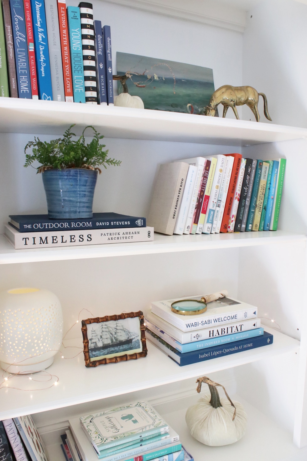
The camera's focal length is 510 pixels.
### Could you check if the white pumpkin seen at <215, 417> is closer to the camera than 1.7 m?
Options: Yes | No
Yes

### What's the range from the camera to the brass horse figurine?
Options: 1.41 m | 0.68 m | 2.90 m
1.41 m

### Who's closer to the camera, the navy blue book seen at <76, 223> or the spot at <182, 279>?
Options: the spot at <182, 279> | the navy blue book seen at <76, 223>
the navy blue book seen at <76, 223>

